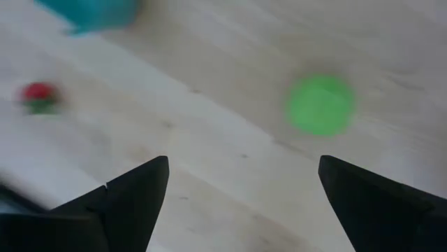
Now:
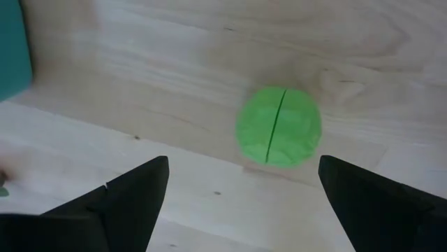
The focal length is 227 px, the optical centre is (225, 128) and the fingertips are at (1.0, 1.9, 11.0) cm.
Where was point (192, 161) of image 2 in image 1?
[233, 123]
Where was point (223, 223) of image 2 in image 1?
[239, 185]
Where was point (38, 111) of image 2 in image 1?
[118, 49]
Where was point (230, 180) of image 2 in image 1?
[258, 147]
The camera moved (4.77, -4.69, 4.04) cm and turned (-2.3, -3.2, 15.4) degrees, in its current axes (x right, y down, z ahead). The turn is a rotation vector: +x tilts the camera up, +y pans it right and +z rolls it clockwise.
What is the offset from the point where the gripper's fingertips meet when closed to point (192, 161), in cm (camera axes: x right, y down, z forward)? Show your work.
In image 1: (233, 123)
Lens distortion: small
Corrected for the turn = (233, 123) rotated by (2.3, 3.2, -15.4) degrees = (243, 110)
Parallax in x = 243 - 192 = 51 px
Pixels from centre = 243 - 225 = 18 px
Depth = (focal length * move right - pixels from centre * move ahead) / parallax = (227 * 4.77 - 18 * 4.04) / 51 = (1082.79 - 72.72) / 51 = 1010.07 / 51 = 19.8 cm
Right of the camera = (x - centre x) * depth / focal length = (192 - 225) * 19.8 / 227 = -2.9 cm
Down from the camera = (y - centre y) * depth / focal length = (161 - 128) * 19.8 / 227 = 2.9 cm
From the fingertips = (right, down, depth) - fingertips = (-2.9, 2.9, 19.8) - (1.0, 1.9, 11.0) = (-3.9, 1.0, 8.8) cm
Between the fingers? no
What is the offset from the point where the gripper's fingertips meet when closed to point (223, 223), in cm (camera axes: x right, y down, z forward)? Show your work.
In image 1: (239, 185)
Lens distortion: small
Corrected for the turn = (239, 185) rotated by (2.3, 3.2, -15.4) degrees = (265, 168)
Parallax in y = 168 - 223 = -55 px
Pixels from centre = 168 - 128 = 40 px
Depth = (focal length * move down - pixels from centre * move ahead) / parallax = (227 * (-4.69) - 40 * 4.04) / (-55) = (-1064.63 - 161.6) / (-55) = -1226.23 / (-55) = 22.3 cm
Right of the camera = (x - centre x) * depth / focal length = (223 - 225) * 22.3 / 227 = -0.2 cm
Down from the camera = (y - centre y) * depth / focal length = (223 - 128) * 22.3 / 227 = 9.3 cm
From the fingertips = (right, down, depth) - fingertips = (-0.2, 9.3, 22.3) - (1.0, 1.9, 11.0) = (-1.2, 7.4, 11.3) cm
Between the fingers? no
